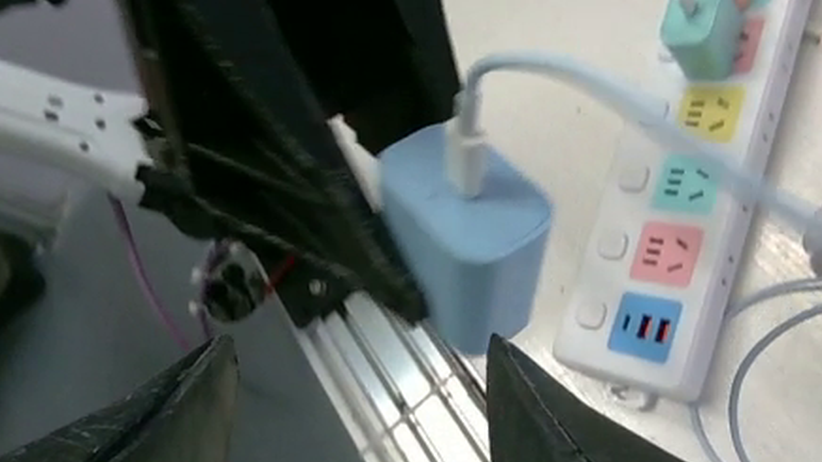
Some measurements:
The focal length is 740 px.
Operator: In a nearest-first ordering of the power strip and the teal charger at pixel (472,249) by distance from the camera, would placing the teal charger first be wrong or correct?
Robot: correct
Operator: From the camera's angle, does the teal charger head right if it's pushed away from the power strip?
Robot: no
Operator: To extend this photo's scene beyond the gripper, continuing away from the power strip, should I add canvas on the left or right edge?
Robot: left
Operator: Sorting items by how far they are from the camera, farthest first, does the power strip come after the teal charger?
Robot: no
